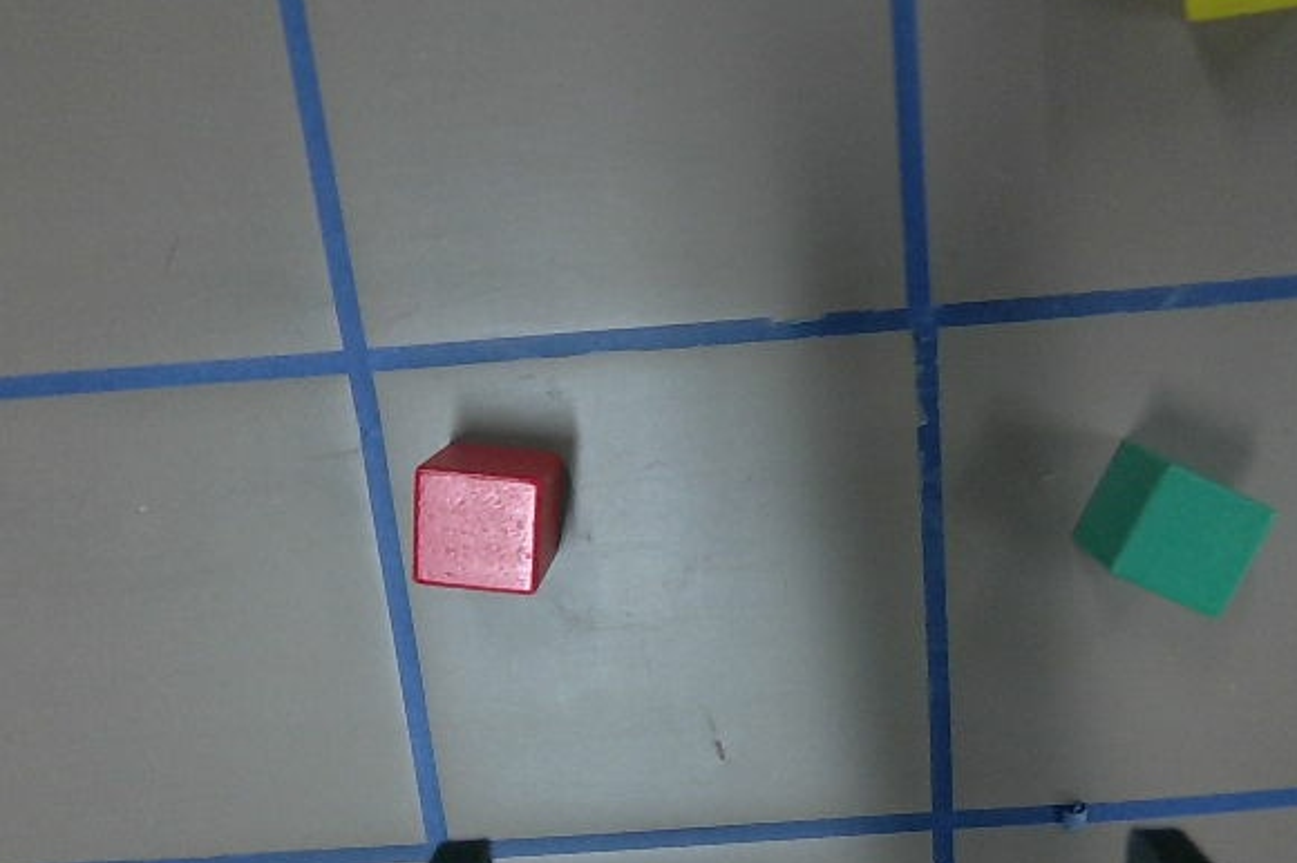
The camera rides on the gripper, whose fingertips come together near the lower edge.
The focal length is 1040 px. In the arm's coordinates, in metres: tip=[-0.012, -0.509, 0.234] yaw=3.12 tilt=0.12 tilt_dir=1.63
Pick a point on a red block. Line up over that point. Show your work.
Red block: pixel (488, 504)
Going straight down, the gripper lands at: (746, 458)
Offset right in the picture ≈ -0.101 m
Offset up in the picture ≈ -0.005 m
Picture right, in the arm's axes = (cos(yaw), sin(yaw)) = (cos(3.12), sin(3.12)) = (-1.000, 0.022)
Picture up, in the arm's axes = (-sin(yaw), cos(yaw)) = (-0.022, -1.000)
Move = offset right × picture right + offset up × picture up = -0.101 × (-1.000, 0.022) + (-0.005) × (-0.022, -1.000) = (0.101, 0.003) m
Target = tip + move = (-0.012, -0.509) + (0.101, 0.003) = (0.089, -0.506) m
Length of the move = √(0.101² + 0.003²) = 0.101 m
Already lined up (within 0.02 m)? 0.101 ≥ 0.02, so no
